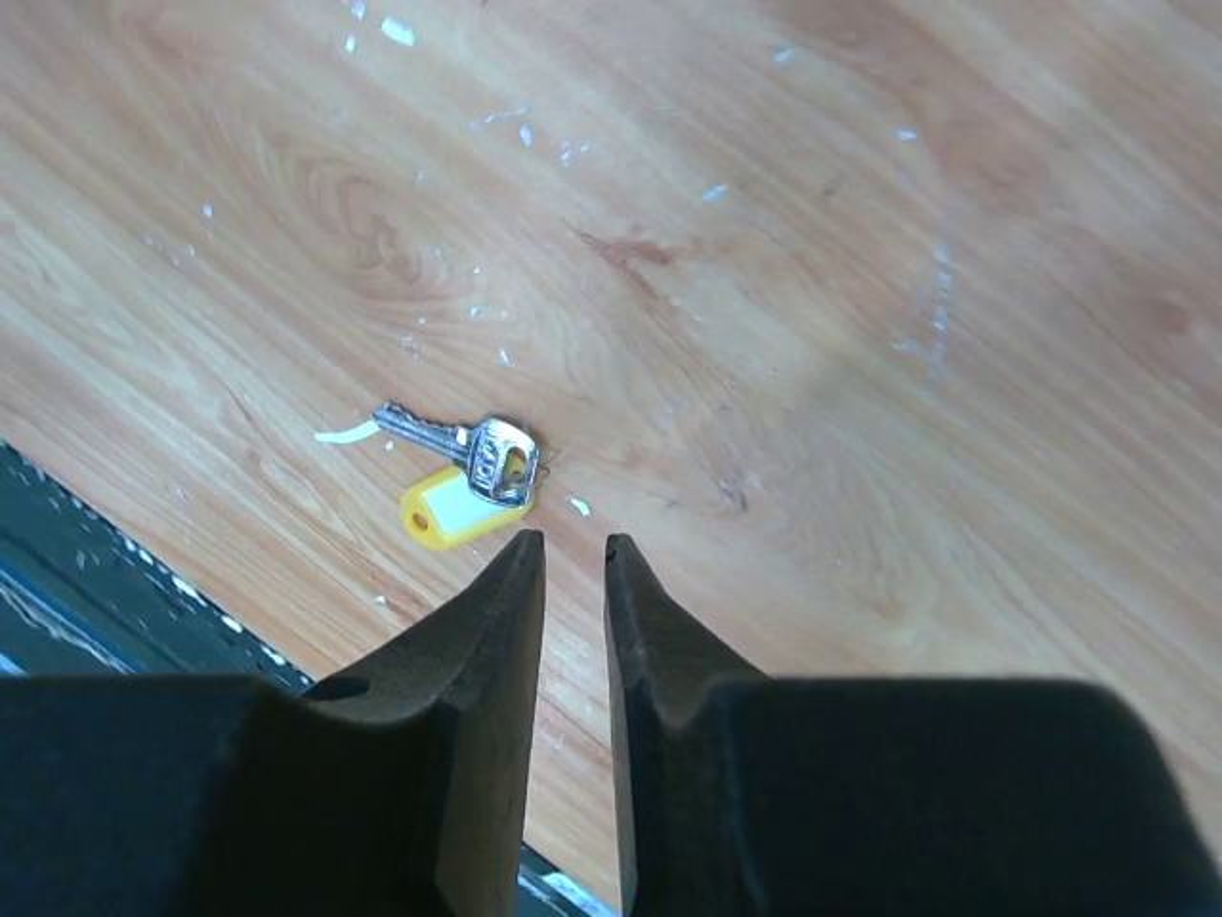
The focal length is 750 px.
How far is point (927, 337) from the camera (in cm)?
16.2
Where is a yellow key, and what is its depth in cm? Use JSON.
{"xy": [443, 514], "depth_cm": 22.1}
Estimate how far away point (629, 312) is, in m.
0.181
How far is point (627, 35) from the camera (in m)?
0.156
